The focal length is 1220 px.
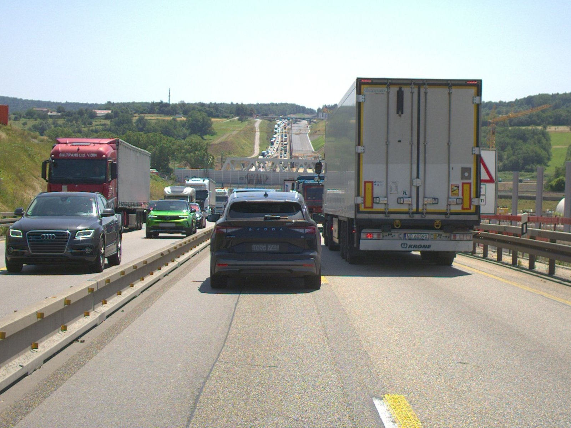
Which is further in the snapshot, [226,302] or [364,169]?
[364,169]

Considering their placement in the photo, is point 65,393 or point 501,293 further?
point 501,293

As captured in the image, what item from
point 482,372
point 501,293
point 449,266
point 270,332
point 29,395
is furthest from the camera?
point 449,266

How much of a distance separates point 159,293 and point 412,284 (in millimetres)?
4820

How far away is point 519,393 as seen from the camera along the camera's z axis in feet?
31.2

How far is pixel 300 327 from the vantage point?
14189 millimetres

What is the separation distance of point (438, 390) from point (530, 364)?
6.59 feet

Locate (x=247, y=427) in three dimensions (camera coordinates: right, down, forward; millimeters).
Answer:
(-248, 1389, 7998)

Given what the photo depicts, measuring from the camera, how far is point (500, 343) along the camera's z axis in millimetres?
12852

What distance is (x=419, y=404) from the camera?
903cm

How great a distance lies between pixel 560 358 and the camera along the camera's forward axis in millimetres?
11799

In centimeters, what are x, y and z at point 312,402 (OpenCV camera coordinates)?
(19, 136, 890)

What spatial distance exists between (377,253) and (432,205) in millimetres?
2898

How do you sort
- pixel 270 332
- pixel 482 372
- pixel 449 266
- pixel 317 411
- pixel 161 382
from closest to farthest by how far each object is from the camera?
pixel 317 411 → pixel 161 382 → pixel 482 372 → pixel 270 332 → pixel 449 266

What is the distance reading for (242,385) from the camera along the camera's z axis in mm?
9802

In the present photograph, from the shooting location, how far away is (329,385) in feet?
32.3

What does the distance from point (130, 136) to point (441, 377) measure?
42.3 metres

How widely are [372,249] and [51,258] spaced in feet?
23.8

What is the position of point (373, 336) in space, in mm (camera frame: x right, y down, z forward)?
(961, 1335, 13413)

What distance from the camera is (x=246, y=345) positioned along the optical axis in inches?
484

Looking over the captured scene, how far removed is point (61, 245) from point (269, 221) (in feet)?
22.7

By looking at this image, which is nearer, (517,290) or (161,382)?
(161,382)

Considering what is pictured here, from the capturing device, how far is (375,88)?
24517 mm
